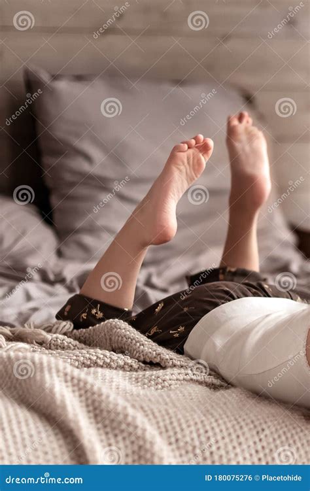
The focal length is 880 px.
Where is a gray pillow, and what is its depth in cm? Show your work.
Pixel: (126, 165)
Edge pixels: (26, 70), (271, 267)
Size in pixels = √((271 − 26)² + (267 − 70)²) = 314 px
Real size ≈ 68.0 cm
Depth = focal length × real size ÷ size in pixels = 880 × 68.0 ÷ 314 = 190.6 cm
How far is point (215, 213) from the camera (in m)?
1.97
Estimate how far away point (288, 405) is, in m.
1.19
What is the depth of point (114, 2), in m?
2.08
